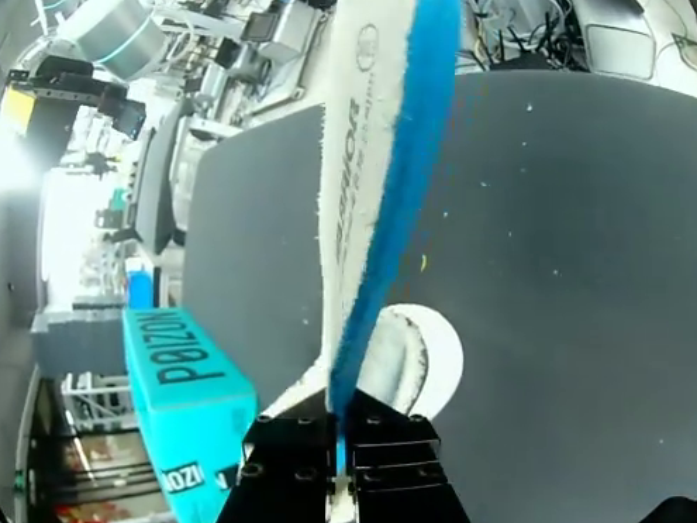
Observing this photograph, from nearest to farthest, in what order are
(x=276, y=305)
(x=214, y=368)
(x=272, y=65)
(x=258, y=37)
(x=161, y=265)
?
(x=276, y=305)
(x=214, y=368)
(x=161, y=265)
(x=258, y=37)
(x=272, y=65)

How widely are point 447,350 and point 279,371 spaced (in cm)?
22.6

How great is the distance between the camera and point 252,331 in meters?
0.38

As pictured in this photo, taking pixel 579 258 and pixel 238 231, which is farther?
pixel 238 231

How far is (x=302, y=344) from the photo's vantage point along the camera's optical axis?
30.3 centimetres

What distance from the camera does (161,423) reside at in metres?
0.27

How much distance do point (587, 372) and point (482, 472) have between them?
0.342 feet

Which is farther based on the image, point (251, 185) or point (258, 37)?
point (258, 37)

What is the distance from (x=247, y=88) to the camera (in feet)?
6.57

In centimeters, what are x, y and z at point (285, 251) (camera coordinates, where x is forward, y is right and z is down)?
(33.4, -7.2, -1.2)

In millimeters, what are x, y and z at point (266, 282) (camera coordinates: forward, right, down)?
(359, -101, 26)

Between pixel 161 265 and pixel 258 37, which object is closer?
pixel 161 265

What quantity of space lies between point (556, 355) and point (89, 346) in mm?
1784

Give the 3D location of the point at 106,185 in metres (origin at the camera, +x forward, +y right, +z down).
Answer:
(3.262, -3.595, -1.234)

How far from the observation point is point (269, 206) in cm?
36.5

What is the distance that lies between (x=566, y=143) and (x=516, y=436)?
0.626 ft

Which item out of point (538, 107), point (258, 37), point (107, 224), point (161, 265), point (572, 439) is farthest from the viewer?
point (107, 224)

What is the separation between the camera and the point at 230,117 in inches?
87.11

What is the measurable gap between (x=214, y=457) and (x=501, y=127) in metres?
0.50

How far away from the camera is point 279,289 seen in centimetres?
33.7

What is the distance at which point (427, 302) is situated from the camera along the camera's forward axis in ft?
0.68

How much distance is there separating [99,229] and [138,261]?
3.19 metres

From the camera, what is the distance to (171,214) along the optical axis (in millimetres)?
1054
